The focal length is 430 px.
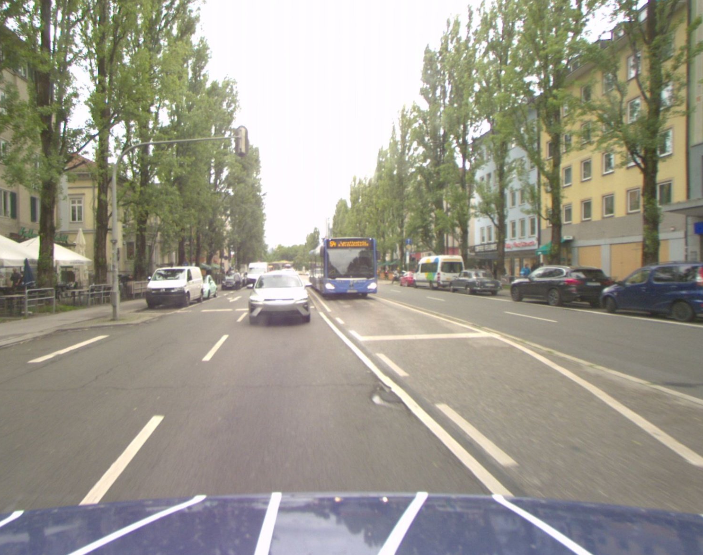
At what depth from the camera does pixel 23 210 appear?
23745 millimetres

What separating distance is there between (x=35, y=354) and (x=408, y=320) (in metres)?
9.90

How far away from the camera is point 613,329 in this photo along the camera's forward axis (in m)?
12.7

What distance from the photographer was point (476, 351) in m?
8.57

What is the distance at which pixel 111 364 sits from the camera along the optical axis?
7.39 metres

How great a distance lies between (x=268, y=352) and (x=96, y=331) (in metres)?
6.53

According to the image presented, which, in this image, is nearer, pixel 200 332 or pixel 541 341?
pixel 541 341

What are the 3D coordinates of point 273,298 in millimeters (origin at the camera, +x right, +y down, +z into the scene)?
(-2385, 627, 12404)

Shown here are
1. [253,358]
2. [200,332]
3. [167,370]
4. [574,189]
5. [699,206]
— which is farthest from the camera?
[574,189]

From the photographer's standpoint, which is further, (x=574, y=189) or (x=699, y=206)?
(x=574, y=189)

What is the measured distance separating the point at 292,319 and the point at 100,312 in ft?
29.1

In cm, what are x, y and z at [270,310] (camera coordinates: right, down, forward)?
(-232, 90, 1156)

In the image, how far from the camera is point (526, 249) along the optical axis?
43.9 metres

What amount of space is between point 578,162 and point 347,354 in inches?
1346

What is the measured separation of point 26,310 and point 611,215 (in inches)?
1410

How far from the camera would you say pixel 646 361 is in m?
8.55

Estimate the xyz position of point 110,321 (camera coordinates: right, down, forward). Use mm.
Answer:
(-8370, 1525, 13642)

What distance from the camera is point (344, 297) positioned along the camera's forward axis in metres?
23.2

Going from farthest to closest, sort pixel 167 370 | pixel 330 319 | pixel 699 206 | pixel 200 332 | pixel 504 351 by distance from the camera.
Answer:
pixel 699 206
pixel 330 319
pixel 200 332
pixel 504 351
pixel 167 370

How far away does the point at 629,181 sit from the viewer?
3149 centimetres

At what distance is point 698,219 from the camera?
26.6m

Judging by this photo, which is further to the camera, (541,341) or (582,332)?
(582,332)

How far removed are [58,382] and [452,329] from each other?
8.80 metres
